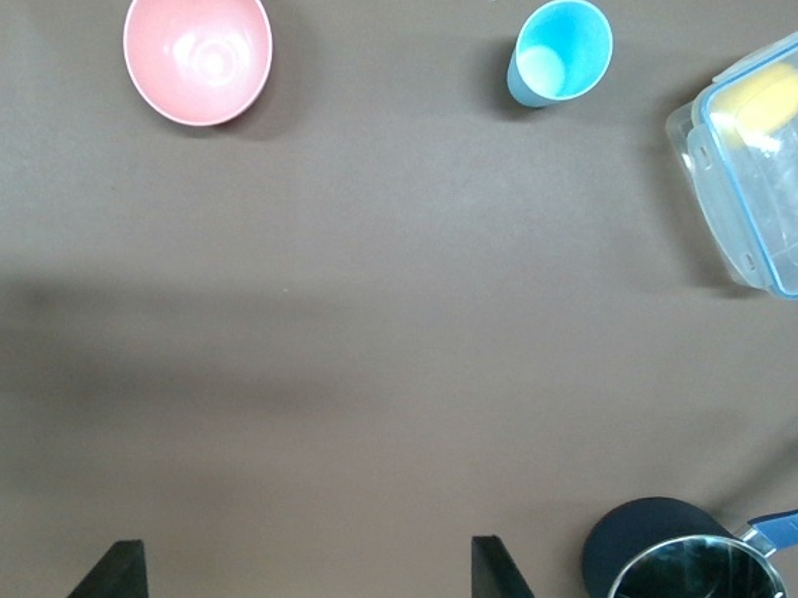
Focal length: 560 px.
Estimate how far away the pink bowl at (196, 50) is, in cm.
51.8
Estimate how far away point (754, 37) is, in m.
0.51
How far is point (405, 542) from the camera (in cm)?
63.6
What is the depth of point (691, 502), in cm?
60.7
